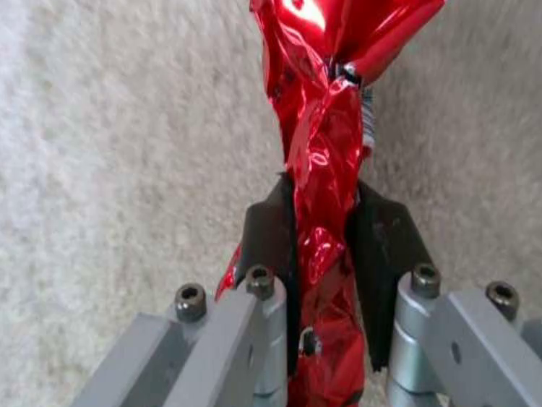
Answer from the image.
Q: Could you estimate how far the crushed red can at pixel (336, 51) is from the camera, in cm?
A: 9.5 cm.
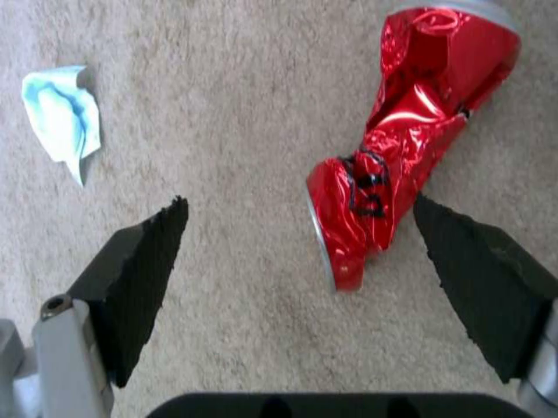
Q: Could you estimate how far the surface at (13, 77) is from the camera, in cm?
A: 41.3 cm.
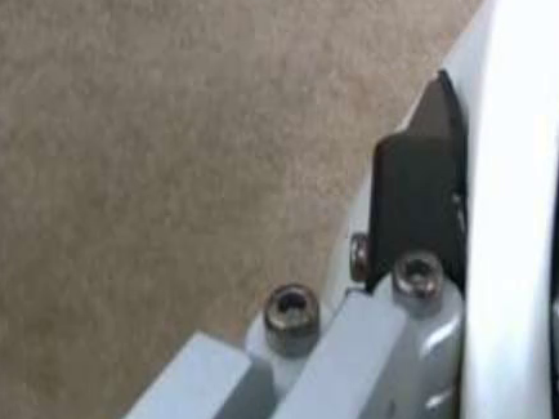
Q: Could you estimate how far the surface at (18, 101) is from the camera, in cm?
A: 49.7 cm.
